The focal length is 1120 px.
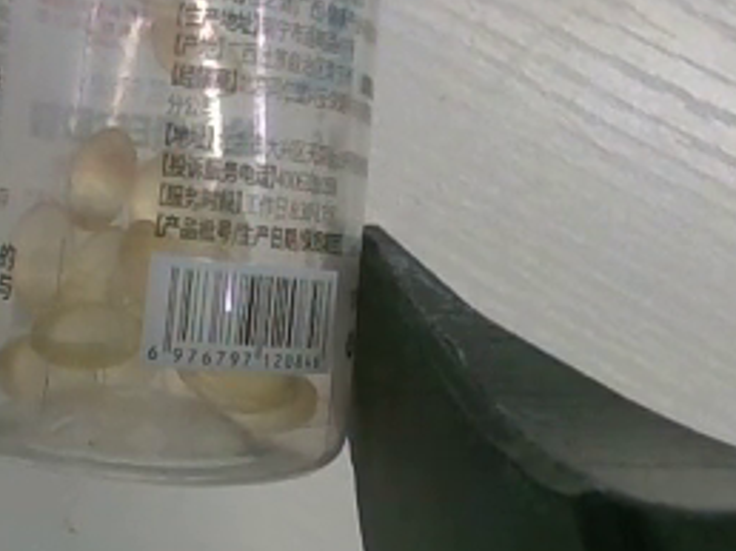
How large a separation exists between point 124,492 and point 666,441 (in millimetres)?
172

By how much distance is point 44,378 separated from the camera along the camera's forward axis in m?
0.111

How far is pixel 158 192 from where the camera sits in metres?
0.111

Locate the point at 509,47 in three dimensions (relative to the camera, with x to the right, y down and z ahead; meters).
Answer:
(0.030, -0.049, 0.243)

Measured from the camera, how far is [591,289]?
0.812ft

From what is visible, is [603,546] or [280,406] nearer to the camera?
[603,546]

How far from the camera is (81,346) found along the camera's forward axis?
0.110m

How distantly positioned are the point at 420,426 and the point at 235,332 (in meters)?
0.021

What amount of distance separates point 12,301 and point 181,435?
2.2cm

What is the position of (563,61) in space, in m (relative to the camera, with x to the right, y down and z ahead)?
(0.041, -0.046, 0.244)

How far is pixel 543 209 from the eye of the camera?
24.5 centimetres

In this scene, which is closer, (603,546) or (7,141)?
(603,546)

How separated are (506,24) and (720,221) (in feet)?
0.198

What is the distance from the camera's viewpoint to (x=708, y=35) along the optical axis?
24.8 centimetres

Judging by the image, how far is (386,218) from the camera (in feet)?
0.793

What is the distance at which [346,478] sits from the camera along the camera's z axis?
24.4 cm

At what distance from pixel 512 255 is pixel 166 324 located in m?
0.144

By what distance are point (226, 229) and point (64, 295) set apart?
0.058 ft

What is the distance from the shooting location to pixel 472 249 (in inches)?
9.61

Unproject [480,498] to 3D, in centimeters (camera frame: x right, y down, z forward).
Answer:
(0.8, 1.6, 8.7)
